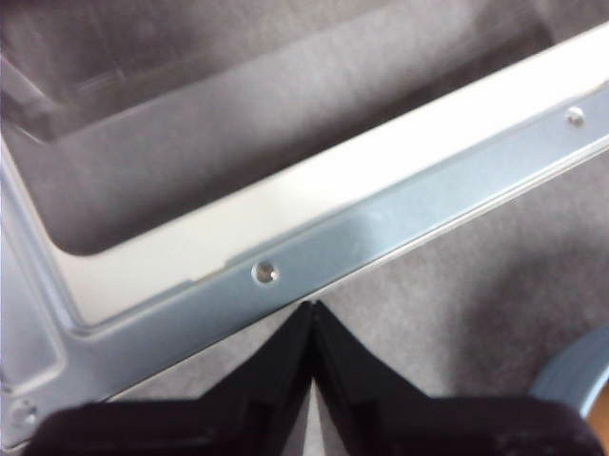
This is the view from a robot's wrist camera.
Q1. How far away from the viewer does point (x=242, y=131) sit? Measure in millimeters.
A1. 186

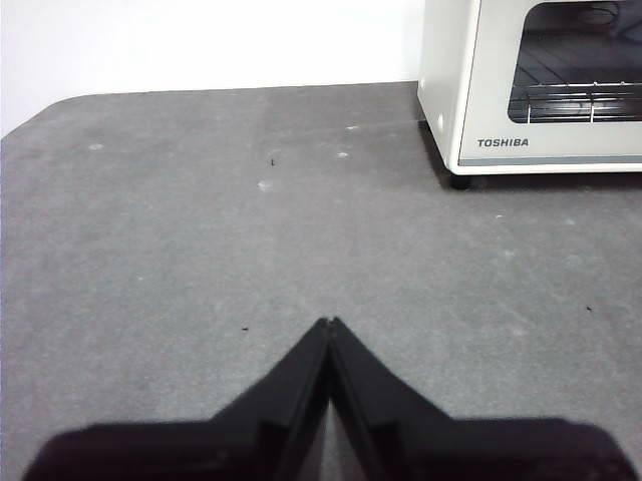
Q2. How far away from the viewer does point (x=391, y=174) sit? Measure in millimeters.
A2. 446

